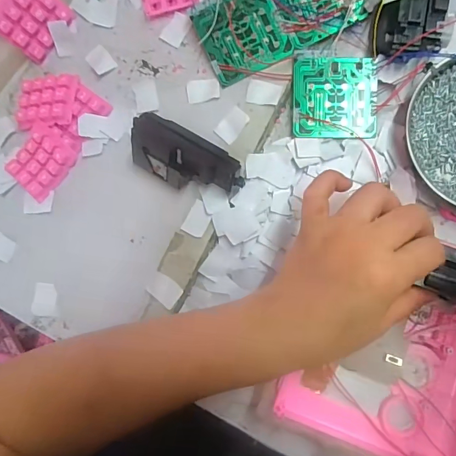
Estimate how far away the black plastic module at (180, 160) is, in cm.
34.0
